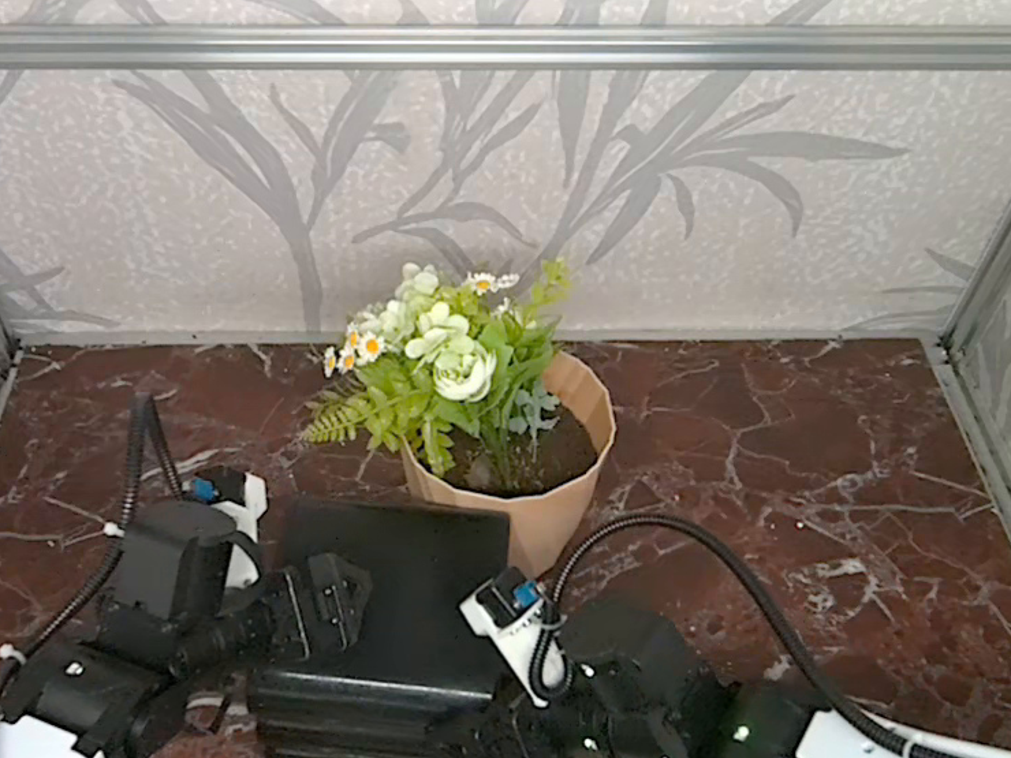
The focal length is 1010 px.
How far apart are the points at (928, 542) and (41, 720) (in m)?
0.889
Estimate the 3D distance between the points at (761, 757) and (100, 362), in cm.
91.0
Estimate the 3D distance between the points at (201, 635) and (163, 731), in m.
0.078
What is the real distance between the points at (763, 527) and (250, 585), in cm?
61.8
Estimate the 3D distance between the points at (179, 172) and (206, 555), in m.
0.616
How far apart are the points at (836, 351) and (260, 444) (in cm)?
69.9
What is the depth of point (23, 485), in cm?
109.3
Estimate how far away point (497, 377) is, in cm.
79.8
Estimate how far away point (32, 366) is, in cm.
121.5
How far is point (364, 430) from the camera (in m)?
0.799
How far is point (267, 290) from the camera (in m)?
1.217
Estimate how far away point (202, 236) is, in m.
1.164
